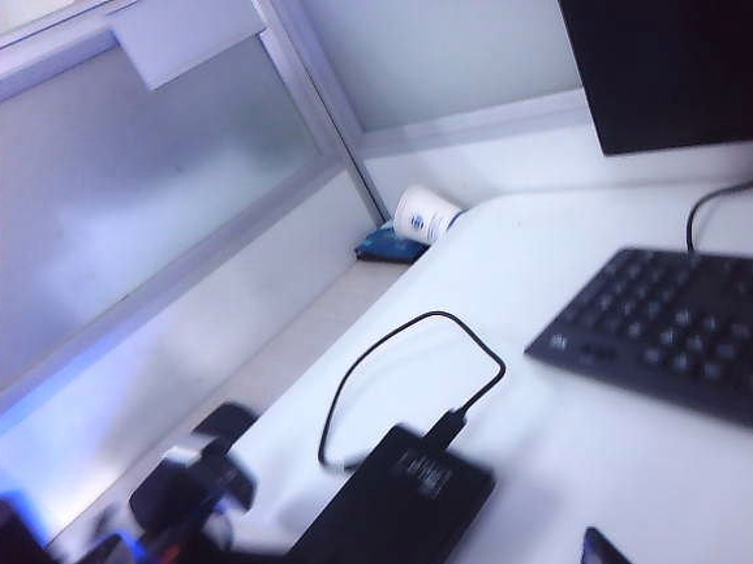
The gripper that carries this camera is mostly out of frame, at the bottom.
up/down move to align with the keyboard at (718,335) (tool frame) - 12.6 centimetres down.
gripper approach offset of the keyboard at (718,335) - 25.1 centimetres.
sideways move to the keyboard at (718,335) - 19.3 centimetres right.
